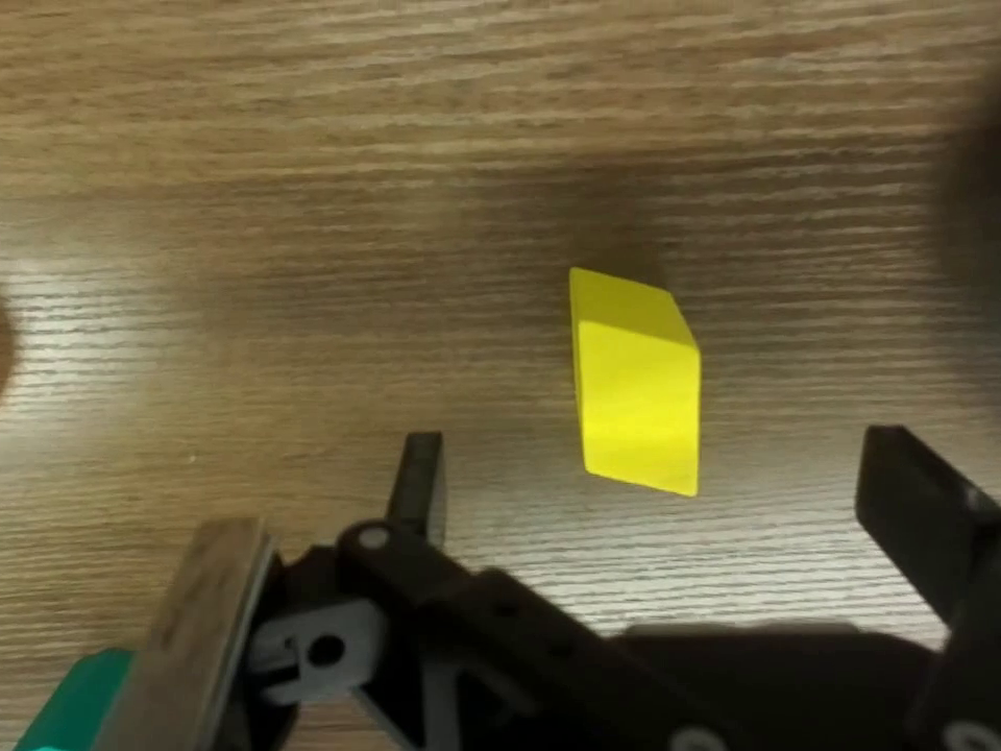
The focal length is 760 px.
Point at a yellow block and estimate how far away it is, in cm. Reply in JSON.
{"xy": [636, 350], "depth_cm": 16.8}
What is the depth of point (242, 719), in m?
0.090
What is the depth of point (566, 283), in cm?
20.4
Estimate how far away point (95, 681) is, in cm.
25.0
